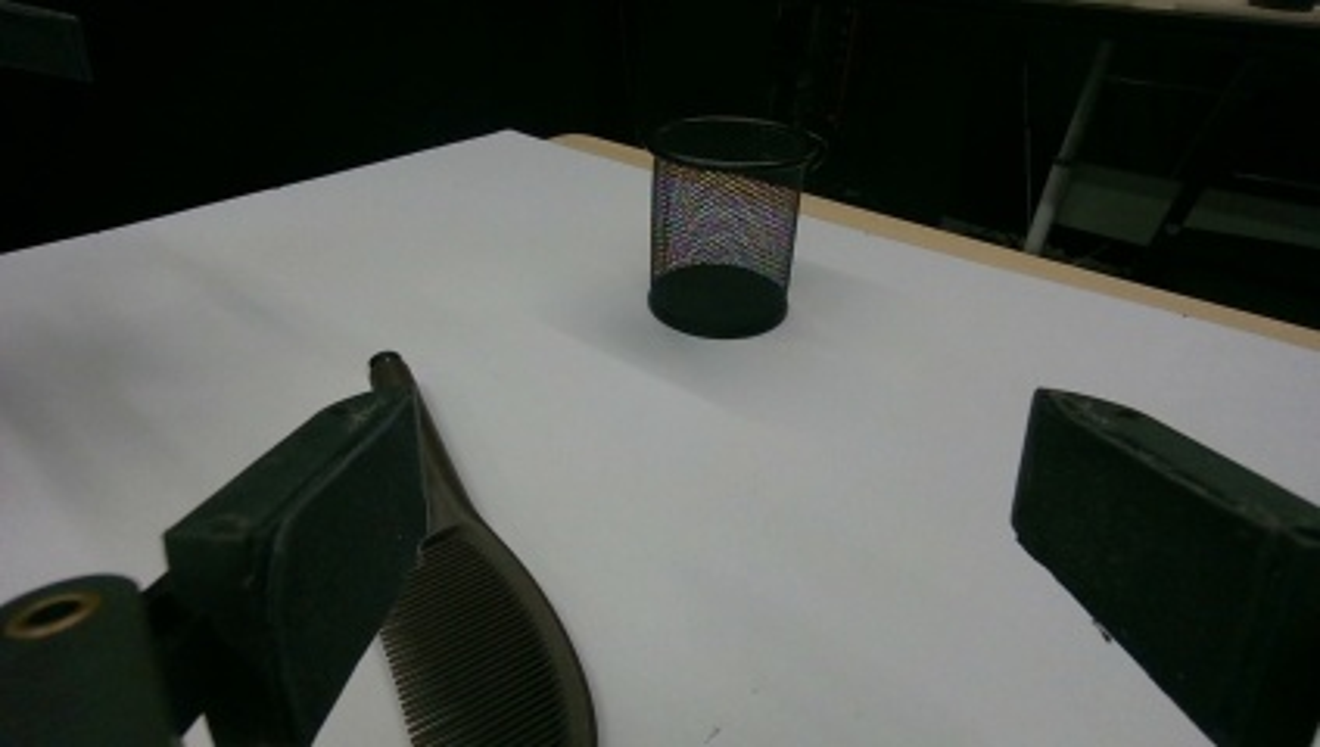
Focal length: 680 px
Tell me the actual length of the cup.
Roughly 0.126 m
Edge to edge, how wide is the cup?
Roughly 0.075 m
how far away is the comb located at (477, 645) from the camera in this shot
Roughly 0.210 m
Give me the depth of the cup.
Roughly 0.322 m
